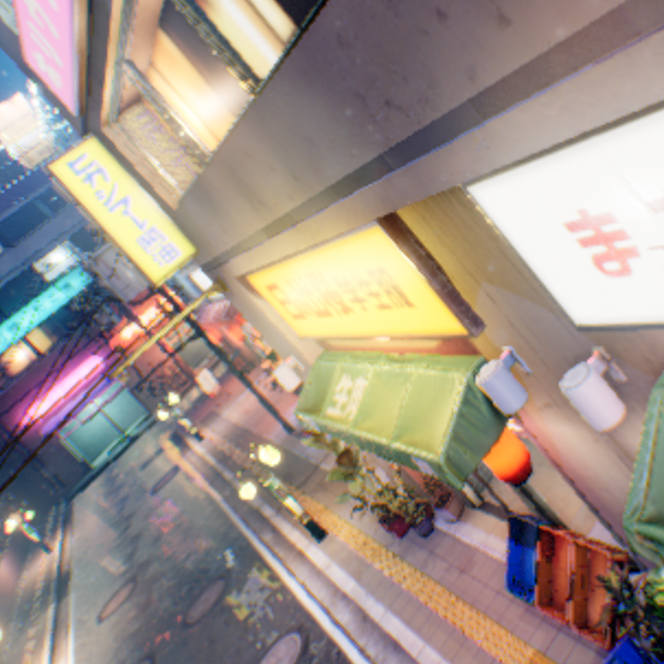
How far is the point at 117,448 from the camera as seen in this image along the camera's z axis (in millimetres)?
45641

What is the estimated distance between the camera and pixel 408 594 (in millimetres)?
11738

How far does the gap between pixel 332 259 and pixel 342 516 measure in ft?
29.8

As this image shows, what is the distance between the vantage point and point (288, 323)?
11.6 meters

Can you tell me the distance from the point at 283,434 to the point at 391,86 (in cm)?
1969

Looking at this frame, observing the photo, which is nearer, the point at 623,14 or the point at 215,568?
the point at 623,14

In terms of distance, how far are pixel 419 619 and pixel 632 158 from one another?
9291mm

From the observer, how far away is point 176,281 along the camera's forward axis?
36549mm

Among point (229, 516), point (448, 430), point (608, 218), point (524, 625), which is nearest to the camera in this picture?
point (608, 218)

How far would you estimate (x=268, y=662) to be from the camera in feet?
45.7

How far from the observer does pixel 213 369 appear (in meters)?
45.3

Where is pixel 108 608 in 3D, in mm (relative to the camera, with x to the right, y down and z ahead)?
(-6123, 7507, 23233)

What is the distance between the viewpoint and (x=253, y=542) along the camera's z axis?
741 inches

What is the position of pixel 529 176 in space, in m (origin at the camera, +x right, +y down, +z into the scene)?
(1.15, -0.91, 3.89)

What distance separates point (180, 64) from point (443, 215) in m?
4.52

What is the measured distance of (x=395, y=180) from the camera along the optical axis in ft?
16.2

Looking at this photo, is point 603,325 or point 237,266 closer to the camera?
point 603,325

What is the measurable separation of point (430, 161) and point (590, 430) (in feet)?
10.8

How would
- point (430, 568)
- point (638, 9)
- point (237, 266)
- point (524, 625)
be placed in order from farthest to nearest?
1. point (430, 568)
2. point (237, 266)
3. point (524, 625)
4. point (638, 9)

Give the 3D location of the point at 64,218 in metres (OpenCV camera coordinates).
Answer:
(-15.89, -7.31, 44.62)

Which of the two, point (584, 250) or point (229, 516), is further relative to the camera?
point (229, 516)

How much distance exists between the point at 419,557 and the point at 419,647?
5.84 ft

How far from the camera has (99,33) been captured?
753 centimetres
